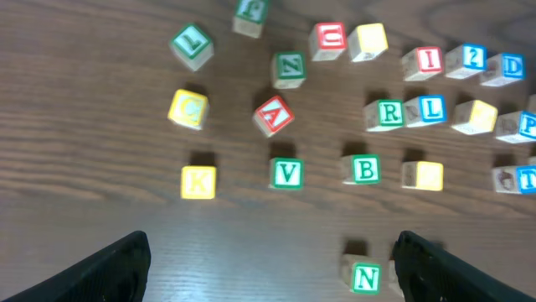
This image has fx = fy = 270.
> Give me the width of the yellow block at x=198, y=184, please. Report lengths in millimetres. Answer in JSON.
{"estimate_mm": 32}
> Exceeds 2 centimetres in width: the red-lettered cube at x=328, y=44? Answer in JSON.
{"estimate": true}
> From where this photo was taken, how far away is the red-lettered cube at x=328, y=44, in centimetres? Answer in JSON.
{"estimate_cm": 28.9}
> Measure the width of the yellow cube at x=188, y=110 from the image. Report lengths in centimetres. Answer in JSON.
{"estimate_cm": 3.3}
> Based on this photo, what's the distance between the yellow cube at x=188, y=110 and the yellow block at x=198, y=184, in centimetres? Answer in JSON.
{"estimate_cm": 7.1}
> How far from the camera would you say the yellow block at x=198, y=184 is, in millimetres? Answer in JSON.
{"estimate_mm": 257}
